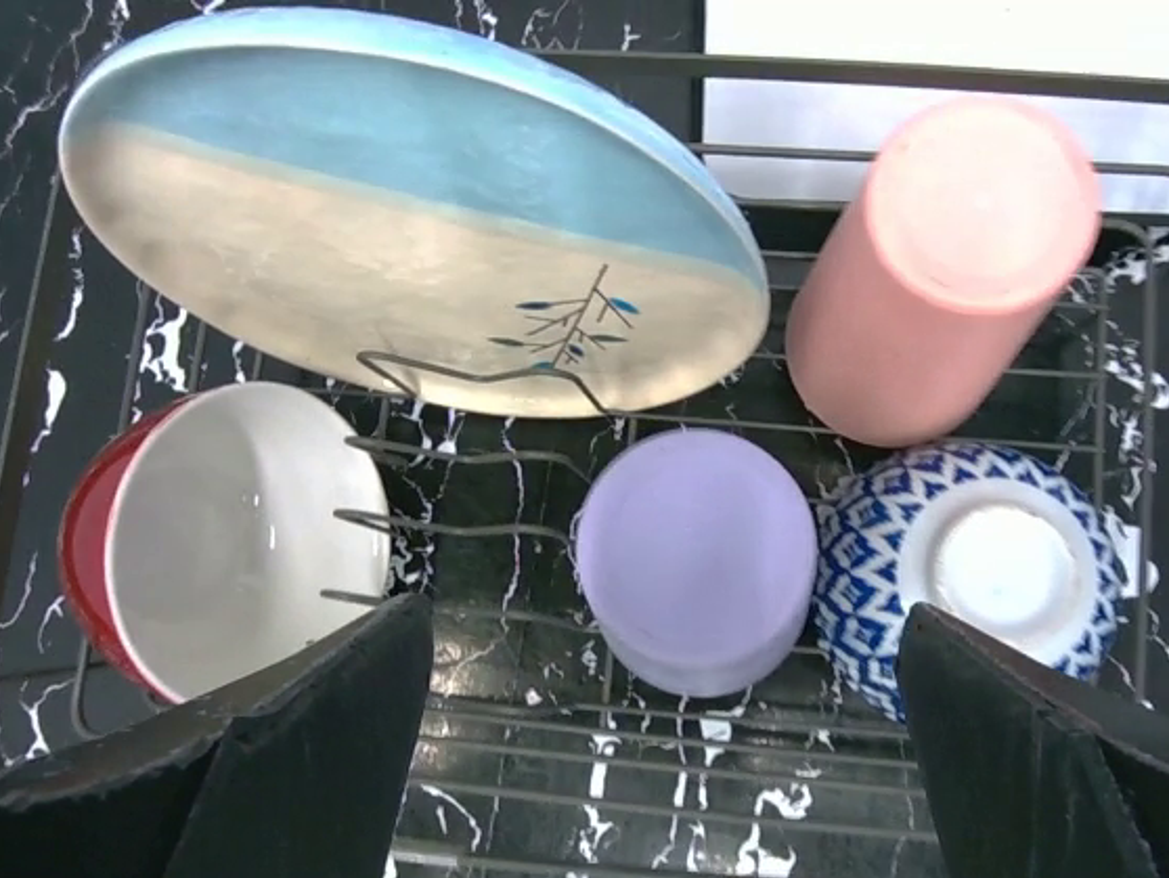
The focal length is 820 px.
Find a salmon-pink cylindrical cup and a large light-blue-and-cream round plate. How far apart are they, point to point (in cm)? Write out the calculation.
Salmon-pink cylindrical cup: pixel (973, 221), depth ≈ 21.1 cm
Large light-blue-and-cream round plate: pixel (344, 183), depth ≈ 21.9 cm
Gap in the image plane ≈ 16.6 cm
Depth gap = 21.9 − 21.1 = 0.8 cm
Straight-line distance = √(gap in the image plane² + depth gap²) = √(16.6² + 0.8²) = 16.6 cm
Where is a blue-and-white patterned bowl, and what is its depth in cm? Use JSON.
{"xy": [973, 529], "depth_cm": 27.7}
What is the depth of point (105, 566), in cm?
23.4
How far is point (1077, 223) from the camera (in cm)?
21.0
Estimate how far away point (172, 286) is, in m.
0.28
